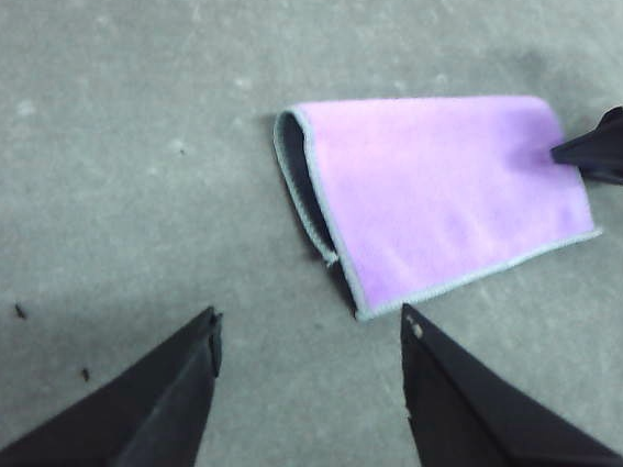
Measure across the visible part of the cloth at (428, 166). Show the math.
Actual size ≈ 13.2 cm
Endpoints: (403, 99), (471, 280)
Apparent size = √((471 − 403)² + (280 − 99)²) = 193 px
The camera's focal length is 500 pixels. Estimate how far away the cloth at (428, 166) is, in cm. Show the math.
Depth = focal length × actual size ÷ apparent size = 500 × 13.2 ÷ 193 = 34.2 cm
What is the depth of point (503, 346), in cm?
31.0
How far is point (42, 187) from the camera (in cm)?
24.7
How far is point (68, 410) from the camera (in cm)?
7.8
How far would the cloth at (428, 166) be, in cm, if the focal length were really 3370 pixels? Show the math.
Depth = focal length × actual size ÷ apparent size = 3370 × 13.2 ÷ 193 = 230.5 cm
